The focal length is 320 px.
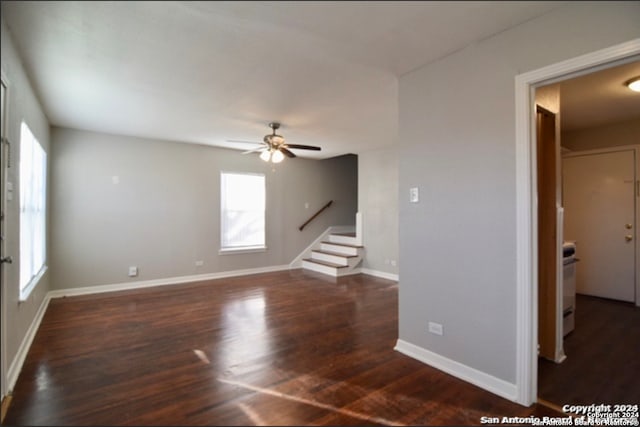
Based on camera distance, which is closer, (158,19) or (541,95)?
(158,19)

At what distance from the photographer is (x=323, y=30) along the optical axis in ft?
7.07

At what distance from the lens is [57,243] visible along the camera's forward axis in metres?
4.69

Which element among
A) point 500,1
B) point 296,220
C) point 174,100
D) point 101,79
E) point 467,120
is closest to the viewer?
point 500,1

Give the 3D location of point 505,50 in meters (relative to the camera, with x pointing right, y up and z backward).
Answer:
(1.29, 1.14, -2.21)

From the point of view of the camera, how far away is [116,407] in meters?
2.05

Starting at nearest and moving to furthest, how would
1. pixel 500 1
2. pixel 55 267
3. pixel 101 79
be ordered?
pixel 500 1 → pixel 101 79 → pixel 55 267

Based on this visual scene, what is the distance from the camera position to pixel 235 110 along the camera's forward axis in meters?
3.87

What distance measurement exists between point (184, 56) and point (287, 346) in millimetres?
2684

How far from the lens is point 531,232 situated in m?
2.09

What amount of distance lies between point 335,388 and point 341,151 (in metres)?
5.00

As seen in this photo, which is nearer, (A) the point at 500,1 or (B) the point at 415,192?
(A) the point at 500,1

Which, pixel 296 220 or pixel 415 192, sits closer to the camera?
pixel 415 192

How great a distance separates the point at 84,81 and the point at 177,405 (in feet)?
9.87

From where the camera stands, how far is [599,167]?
4.77 meters

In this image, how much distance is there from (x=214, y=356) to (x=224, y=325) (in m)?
0.78

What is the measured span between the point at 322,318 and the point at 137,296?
2.93 metres

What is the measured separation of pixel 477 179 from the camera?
92.8 inches

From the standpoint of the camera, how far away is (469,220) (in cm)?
241

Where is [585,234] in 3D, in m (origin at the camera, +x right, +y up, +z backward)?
(4.11, -0.33, -4.91)

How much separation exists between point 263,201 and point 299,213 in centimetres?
94

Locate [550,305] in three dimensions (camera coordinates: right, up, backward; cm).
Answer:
(198, -79, -272)

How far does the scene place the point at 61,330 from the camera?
3373 millimetres
